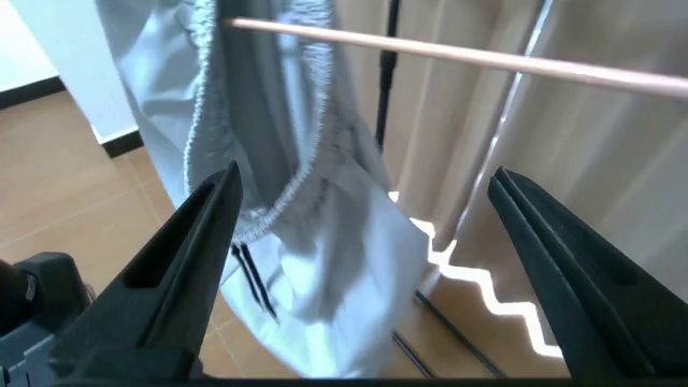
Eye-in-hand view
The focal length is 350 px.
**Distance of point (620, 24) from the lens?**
Somewhere near 55.2 cm.

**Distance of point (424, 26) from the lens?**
Somewhere near 83.5 cm.

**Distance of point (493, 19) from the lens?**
Somewhere near 68.2 cm.

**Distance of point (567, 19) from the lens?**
Somewhere near 60.5 cm.

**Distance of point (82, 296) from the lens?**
Somewhere near 43.1 cm.

